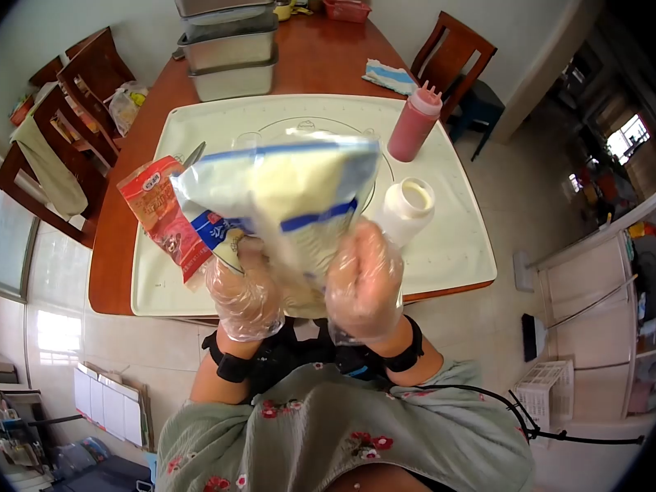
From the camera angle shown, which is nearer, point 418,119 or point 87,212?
point 418,119

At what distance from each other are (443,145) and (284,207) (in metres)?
0.556

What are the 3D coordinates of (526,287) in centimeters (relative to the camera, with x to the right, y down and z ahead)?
(136.9, 28.1, 132.1)

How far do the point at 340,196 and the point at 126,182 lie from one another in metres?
0.464

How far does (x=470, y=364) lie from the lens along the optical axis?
10.86 inches

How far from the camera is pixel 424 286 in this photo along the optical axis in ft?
1.366

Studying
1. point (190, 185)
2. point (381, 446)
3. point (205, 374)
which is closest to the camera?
point (190, 185)

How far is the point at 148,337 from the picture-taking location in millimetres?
940

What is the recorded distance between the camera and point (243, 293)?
19.3cm

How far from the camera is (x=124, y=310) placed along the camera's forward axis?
0.320m

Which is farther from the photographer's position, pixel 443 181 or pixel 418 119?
pixel 443 181

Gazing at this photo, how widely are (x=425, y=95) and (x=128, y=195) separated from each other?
575 mm

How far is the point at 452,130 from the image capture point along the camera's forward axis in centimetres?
152.2

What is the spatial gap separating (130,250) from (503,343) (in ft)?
5.976

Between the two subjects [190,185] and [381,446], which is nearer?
[190,185]

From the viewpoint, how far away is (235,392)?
0.266m

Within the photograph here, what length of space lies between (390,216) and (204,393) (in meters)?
0.333

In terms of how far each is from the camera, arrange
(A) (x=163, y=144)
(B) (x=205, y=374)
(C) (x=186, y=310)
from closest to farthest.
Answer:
(B) (x=205, y=374) → (C) (x=186, y=310) → (A) (x=163, y=144)

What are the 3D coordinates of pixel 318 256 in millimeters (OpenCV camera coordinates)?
(-7, 7, 170)

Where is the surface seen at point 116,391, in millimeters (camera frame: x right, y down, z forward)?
(-1011, 707, 732)

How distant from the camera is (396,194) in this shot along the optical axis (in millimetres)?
297

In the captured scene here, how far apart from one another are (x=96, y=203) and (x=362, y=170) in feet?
3.617

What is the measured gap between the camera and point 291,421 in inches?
8.88
